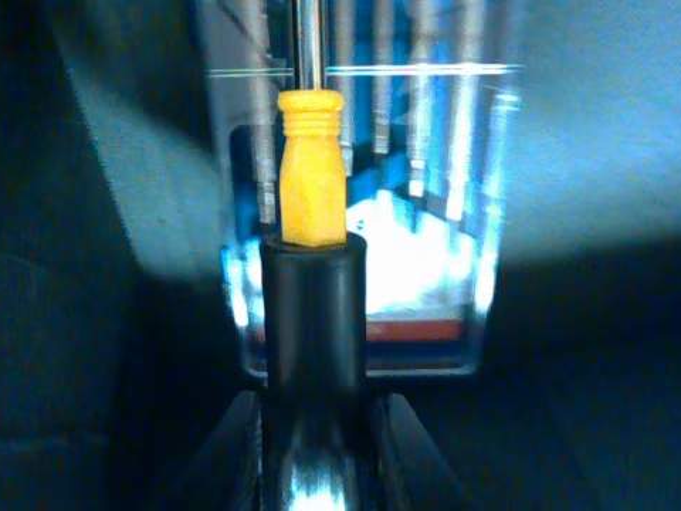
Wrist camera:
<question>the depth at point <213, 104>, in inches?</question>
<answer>Roughly 4.6 in.</answer>
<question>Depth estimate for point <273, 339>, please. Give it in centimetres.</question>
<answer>That's 7.5 cm.</answer>
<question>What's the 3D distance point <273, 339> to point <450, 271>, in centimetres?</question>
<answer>Approximately 7.2 cm.</answer>
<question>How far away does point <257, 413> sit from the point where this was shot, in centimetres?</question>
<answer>Close to 8.1 cm.</answer>
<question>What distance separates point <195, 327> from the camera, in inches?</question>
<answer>Close to 5.8 in.</answer>
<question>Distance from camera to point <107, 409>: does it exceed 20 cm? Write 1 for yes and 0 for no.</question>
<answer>0</answer>
